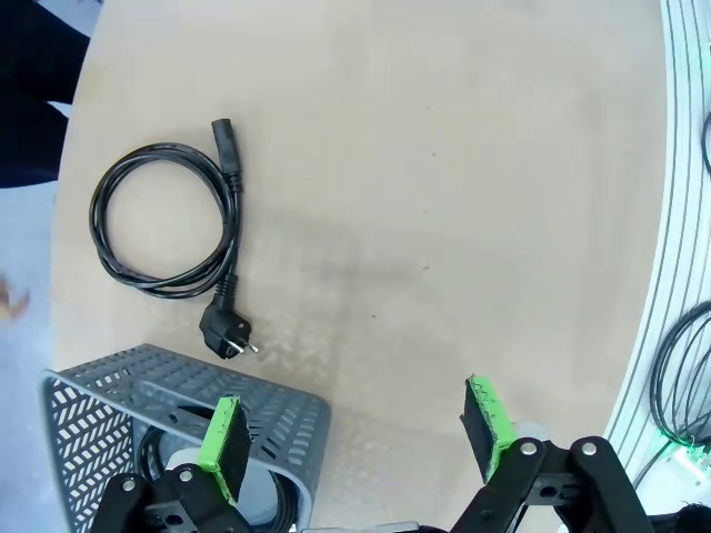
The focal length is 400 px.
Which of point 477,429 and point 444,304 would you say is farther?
point 444,304

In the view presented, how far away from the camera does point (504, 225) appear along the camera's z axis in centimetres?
30.3

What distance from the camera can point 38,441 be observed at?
150.8 cm

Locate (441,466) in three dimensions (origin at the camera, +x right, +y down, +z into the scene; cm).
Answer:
(7.3, 16.6, 33.8)

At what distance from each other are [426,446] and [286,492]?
0.454 feet

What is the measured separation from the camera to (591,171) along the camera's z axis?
0.948 feet

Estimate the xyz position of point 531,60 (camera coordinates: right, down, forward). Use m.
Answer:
(0.143, -0.190, 0.280)

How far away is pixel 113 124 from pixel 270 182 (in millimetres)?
185

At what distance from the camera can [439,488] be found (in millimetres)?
341

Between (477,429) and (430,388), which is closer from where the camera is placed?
(477,429)

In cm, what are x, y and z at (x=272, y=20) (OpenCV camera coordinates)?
(-7.9, -23.4, 29.4)

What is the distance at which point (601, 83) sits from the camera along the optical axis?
0.904 feet

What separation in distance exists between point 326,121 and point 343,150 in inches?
1.13

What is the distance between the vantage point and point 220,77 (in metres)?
0.305

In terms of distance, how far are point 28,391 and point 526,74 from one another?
2.271m

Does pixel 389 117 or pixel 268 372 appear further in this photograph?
pixel 268 372

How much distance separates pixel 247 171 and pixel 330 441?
24.6cm

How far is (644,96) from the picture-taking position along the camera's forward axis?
271 millimetres

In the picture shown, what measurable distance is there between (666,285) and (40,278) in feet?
6.637

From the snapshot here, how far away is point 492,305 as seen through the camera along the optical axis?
12.32 inches

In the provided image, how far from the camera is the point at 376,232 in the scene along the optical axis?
31.3 centimetres
